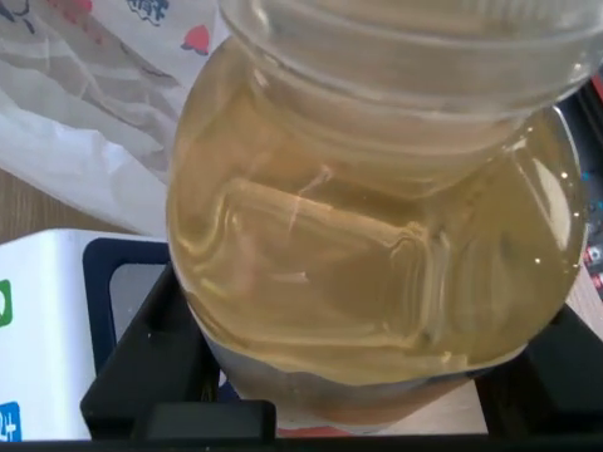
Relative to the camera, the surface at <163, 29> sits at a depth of 33.0 cm.
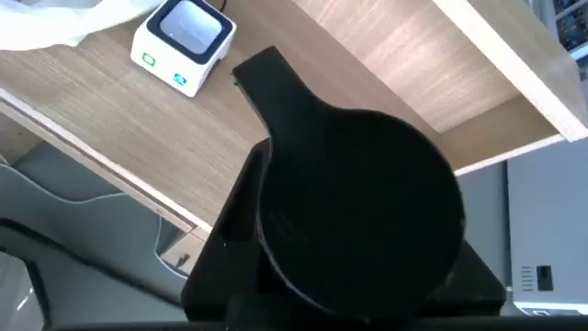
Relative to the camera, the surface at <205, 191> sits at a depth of 39.5 cm.
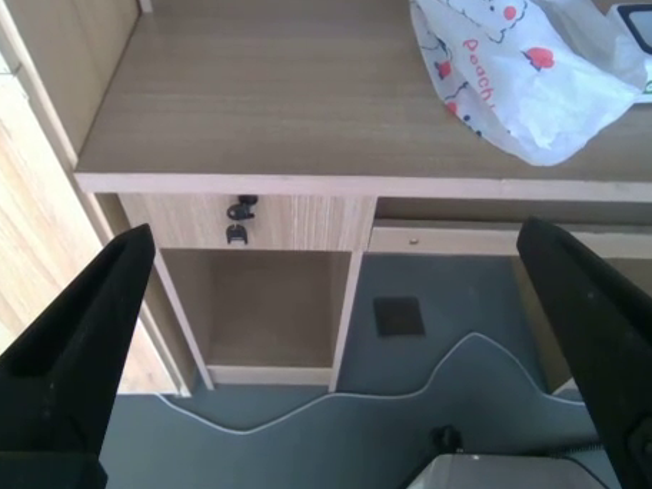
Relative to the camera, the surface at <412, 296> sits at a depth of 124.1 cm.
